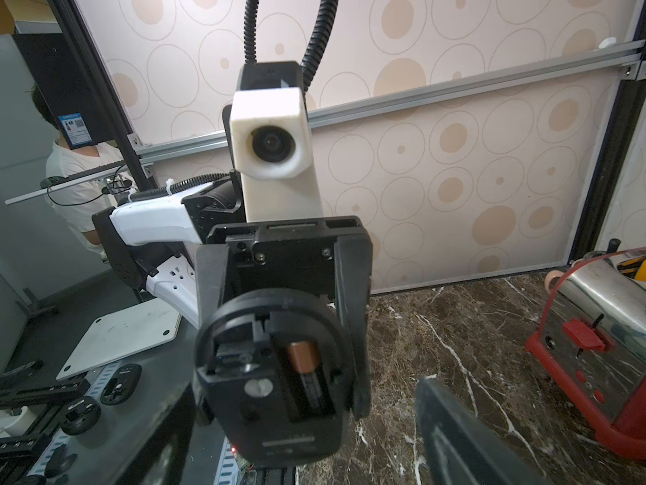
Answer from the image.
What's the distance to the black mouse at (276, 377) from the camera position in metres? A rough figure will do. 0.10 metres
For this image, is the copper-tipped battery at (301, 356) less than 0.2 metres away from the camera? yes
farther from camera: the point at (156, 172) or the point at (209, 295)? the point at (156, 172)
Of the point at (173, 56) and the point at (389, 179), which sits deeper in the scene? the point at (389, 179)
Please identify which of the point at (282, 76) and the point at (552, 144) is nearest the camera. the point at (282, 76)
